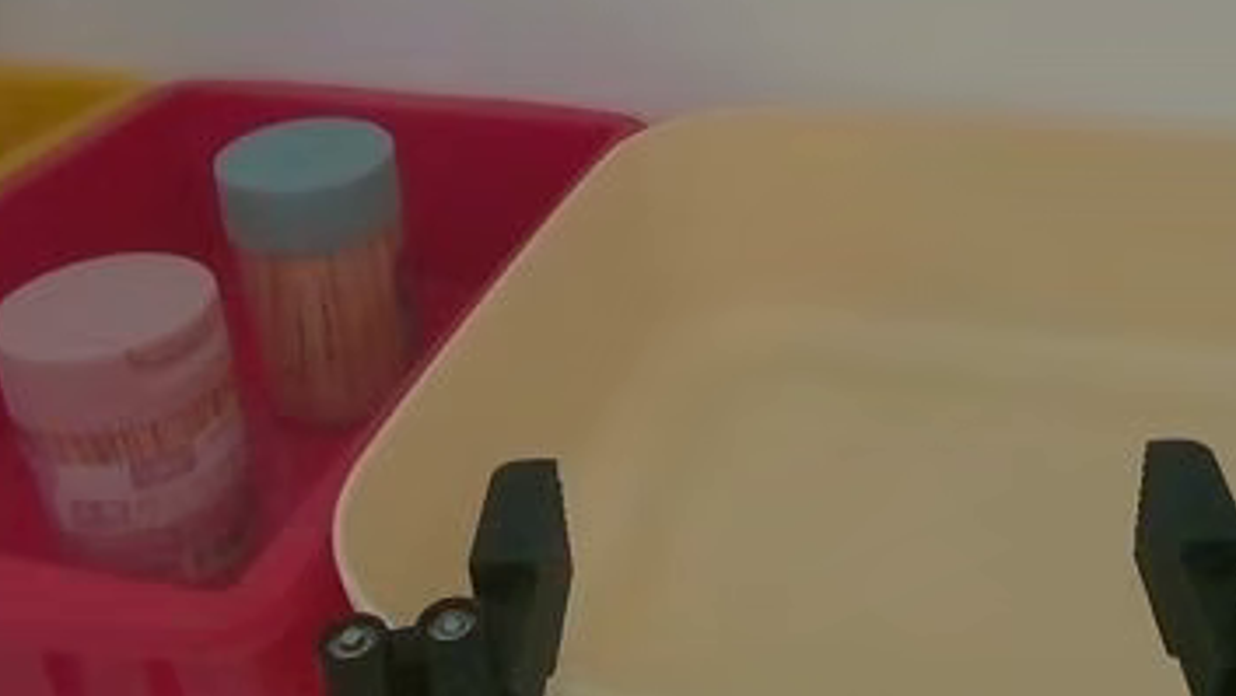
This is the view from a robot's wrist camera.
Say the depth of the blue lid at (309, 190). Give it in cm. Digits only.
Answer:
37.5
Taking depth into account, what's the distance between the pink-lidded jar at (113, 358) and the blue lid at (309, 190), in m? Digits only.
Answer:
0.084
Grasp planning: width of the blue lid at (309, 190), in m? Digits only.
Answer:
0.047
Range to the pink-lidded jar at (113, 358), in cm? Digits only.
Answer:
30.2
